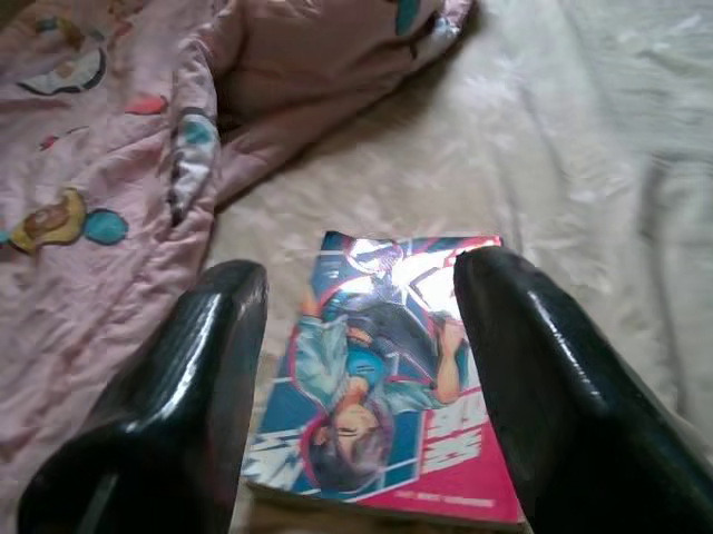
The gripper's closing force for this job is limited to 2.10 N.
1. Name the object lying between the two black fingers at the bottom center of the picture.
A book with an illustrated cover
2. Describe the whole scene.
A book with a colorful illustrated cover lies on a pale, wrinkled cloth between two shiny black gripper fingers. A pink quilted cover with a cartoon-like print is bunched up on the left. The cover drawing shows a person in a light blue jacket, upside down from this view.
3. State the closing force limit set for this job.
2.10 N
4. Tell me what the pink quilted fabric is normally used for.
Keeping warm in bed
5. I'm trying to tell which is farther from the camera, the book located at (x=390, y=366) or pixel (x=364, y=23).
pixel (x=364, y=23)
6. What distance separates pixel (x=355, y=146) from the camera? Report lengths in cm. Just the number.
52.4
